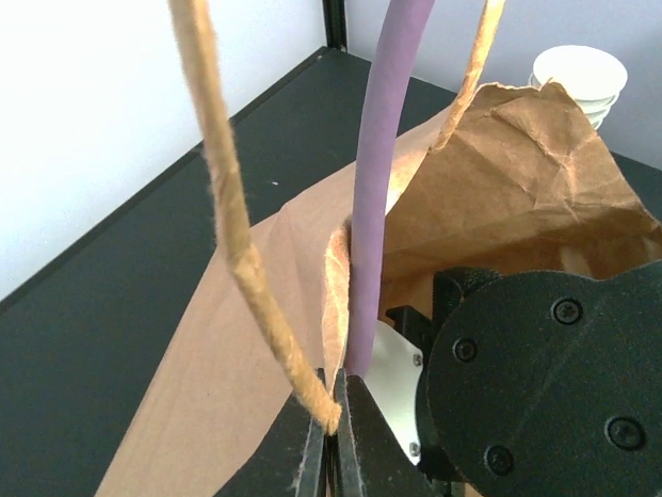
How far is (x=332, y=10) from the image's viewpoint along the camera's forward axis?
755mm

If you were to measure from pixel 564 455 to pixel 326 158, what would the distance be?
1.827 feet

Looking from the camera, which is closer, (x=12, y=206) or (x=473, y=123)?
(x=473, y=123)

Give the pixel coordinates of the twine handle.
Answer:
(237, 238)

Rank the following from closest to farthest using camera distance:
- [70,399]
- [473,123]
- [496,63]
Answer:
1. [473,123]
2. [70,399]
3. [496,63]

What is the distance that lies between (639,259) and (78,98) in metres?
0.571

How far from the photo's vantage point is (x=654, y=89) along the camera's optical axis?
0.542 m

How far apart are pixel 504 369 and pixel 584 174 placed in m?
0.124

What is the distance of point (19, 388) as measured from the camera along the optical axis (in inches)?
18.21

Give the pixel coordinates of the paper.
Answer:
(242,355)

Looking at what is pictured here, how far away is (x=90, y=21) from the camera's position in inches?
18.49

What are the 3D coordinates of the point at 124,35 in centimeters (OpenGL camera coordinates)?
(-25.3, 26.0, -50.6)

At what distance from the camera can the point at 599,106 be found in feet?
1.371

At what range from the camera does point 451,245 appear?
0.795 feet

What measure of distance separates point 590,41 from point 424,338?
54.8 cm

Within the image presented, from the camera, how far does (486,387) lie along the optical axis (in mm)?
104

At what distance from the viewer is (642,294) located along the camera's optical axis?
0.302 ft

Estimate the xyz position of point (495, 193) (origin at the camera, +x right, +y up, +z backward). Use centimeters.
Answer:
(8.2, 2.7, -20.9)

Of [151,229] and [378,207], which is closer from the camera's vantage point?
[378,207]
